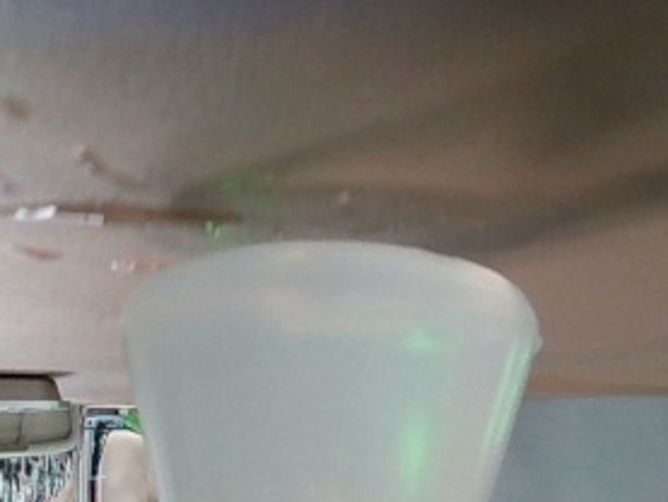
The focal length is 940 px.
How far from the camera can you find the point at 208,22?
0.080 metres

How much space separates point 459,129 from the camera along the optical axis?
0.348 feet

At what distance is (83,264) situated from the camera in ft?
0.637

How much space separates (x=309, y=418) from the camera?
0.406 ft

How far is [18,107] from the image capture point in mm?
101

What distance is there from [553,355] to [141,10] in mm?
422

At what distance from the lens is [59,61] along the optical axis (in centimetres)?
8.9

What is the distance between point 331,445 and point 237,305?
2.3 centimetres

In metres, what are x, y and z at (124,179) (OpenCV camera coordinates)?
(-0.028, -0.009, 0.129)

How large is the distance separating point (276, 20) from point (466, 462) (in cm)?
7.5

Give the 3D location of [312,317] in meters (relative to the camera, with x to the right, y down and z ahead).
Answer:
(-0.003, 0.009, 0.124)

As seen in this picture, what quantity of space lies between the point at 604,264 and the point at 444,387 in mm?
75

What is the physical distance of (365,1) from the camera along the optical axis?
0.076 m

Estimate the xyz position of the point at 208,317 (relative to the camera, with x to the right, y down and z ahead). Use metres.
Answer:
(-0.017, 0.009, 0.128)

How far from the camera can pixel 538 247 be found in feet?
0.566

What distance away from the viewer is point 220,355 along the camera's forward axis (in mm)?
127
